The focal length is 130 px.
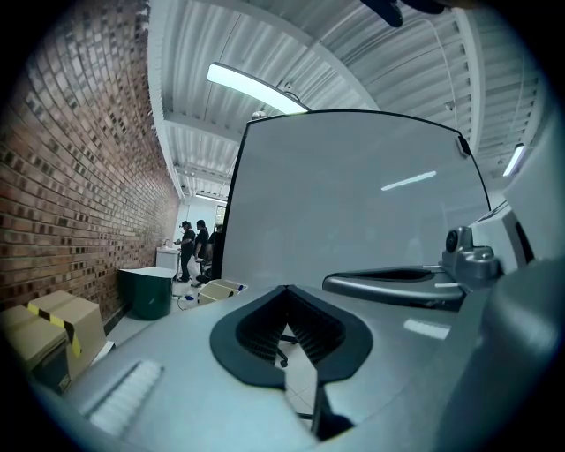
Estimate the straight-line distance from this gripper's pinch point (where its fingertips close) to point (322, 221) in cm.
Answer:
30.7

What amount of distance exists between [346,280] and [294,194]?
1.204 feet

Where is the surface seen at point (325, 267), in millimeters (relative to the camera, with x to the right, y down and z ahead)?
(119, 122, 357)

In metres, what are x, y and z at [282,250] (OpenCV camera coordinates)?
(-0.001, 0.080, 0.400)

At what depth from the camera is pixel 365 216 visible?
1.175 feet

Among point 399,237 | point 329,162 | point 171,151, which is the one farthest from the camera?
point 171,151

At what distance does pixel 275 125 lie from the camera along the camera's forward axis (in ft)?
1.756

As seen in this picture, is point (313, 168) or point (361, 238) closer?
point (361, 238)

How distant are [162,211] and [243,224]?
331.8 centimetres

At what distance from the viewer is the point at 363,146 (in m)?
0.409

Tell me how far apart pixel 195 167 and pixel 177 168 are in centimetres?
47.0

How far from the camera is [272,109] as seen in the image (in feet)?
5.306

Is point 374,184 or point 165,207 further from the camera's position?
point 165,207

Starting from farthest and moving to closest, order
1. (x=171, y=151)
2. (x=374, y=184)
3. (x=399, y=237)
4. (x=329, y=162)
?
1. (x=171, y=151)
2. (x=329, y=162)
3. (x=374, y=184)
4. (x=399, y=237)

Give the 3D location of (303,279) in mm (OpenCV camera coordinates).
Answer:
(58, 160, 365)

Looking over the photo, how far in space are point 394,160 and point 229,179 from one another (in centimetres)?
380.8

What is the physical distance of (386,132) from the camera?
396mm

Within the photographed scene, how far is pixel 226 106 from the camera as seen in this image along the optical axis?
1.497 m

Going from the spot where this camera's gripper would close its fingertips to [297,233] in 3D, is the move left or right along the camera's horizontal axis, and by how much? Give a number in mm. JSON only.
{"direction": "right", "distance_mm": 37}

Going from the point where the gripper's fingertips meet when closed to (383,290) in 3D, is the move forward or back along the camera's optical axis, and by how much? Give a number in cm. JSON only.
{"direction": "back", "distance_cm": 4.4}

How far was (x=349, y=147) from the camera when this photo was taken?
421 mm

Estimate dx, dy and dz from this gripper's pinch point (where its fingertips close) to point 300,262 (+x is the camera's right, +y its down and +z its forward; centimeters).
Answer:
(4.3, 6.0, 26.9)

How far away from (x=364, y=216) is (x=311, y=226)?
162mm

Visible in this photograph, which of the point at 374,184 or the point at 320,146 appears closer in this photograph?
the point at 374,184

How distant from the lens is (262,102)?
1.486m

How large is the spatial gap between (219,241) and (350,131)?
665 mm

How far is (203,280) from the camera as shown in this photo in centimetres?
208.4
